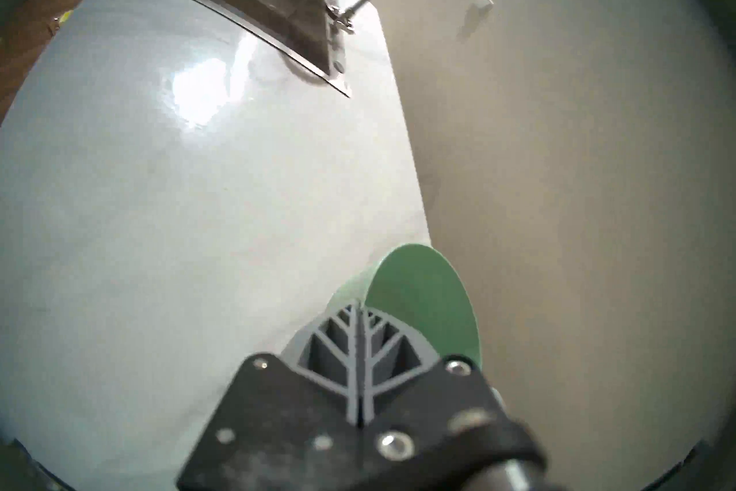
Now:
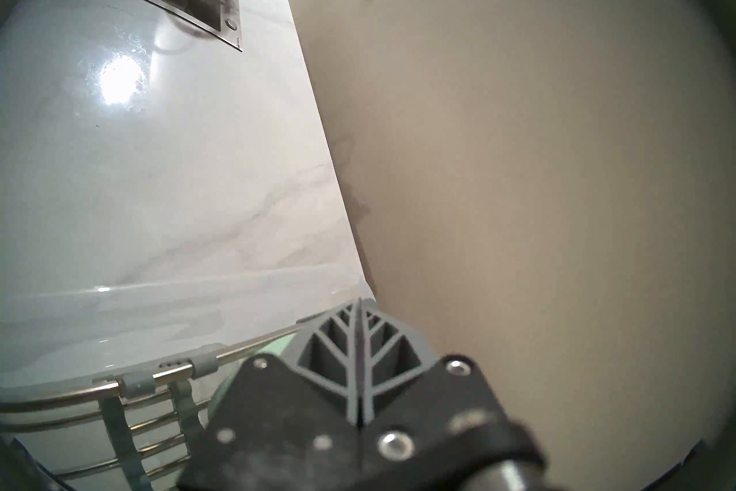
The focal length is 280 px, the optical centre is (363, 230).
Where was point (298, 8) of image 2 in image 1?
[388, 38]
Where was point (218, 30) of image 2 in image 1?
[327, 73]
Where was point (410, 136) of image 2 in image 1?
[502, 185]
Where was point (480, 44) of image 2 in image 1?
[584, 98]
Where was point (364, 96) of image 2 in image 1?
[454, 137]
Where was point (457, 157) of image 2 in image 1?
[552, 215]
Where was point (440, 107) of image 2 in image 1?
[537, 159]
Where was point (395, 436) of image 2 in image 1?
on the gripper
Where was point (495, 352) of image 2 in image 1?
[564, 421]
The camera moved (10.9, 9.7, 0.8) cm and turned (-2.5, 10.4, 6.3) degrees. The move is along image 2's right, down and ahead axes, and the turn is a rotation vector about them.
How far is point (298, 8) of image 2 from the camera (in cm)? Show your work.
In image 1: (388, 38)
Lens distortion: too large to triangulate
Depth: about 131.1 cm
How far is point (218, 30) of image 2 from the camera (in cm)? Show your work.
In image 1: (327, 73)
Lens distortion: too large to triangulate
Depth: about 59.8 cm
